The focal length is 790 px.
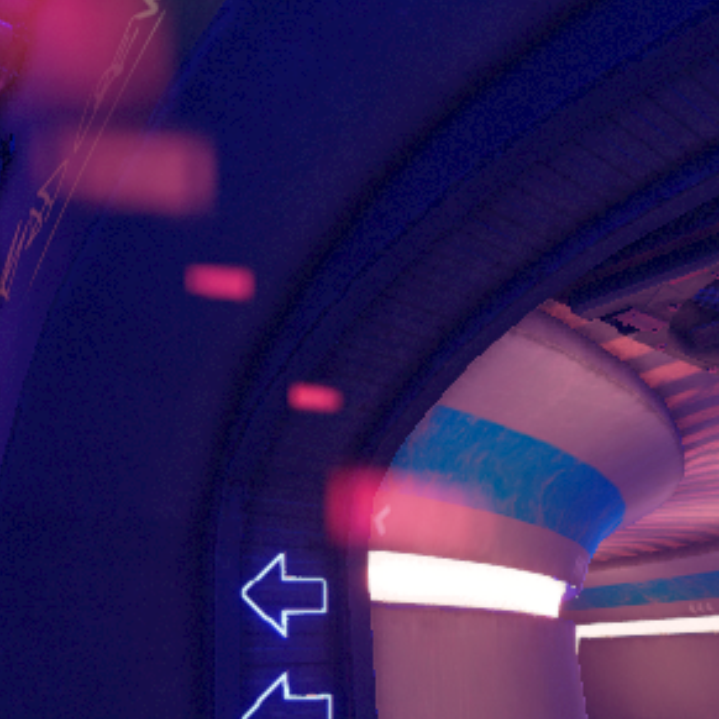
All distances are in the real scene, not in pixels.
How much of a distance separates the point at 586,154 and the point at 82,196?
195 inches

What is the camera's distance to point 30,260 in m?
8.30

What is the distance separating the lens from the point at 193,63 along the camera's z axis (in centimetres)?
652

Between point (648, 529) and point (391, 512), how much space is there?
28812 millimetres

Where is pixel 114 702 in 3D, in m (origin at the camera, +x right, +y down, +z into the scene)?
(-2.57, 3.57, 8.05)

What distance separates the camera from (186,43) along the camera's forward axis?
21.5 ft

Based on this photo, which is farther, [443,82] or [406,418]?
[406,418]

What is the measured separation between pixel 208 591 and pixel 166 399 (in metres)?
2.29

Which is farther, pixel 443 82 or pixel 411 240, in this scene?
pixel 411 240

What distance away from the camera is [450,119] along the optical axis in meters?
7.79

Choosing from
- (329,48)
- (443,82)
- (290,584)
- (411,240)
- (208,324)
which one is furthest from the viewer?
(290,584)

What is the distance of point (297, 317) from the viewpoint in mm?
8889

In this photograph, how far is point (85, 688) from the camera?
7.87 meters

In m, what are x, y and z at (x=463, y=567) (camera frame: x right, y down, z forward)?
(1.79, 3.73, 14.60)

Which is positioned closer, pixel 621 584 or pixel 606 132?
pixel 606 132

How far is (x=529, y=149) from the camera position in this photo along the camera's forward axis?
726 centimetres

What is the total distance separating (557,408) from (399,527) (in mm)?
3299

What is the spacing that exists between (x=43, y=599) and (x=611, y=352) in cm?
957

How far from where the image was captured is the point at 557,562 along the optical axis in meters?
17.3

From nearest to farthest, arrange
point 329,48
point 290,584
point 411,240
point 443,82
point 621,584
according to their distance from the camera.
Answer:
point 329,48
point 443,82
point 411,240
point 290,584
point 621,584

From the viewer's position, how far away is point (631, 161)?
8.17 m

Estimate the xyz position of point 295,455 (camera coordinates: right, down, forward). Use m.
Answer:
(-0.87, 1.24, 10.19)

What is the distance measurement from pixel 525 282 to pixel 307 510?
4035 millimetres
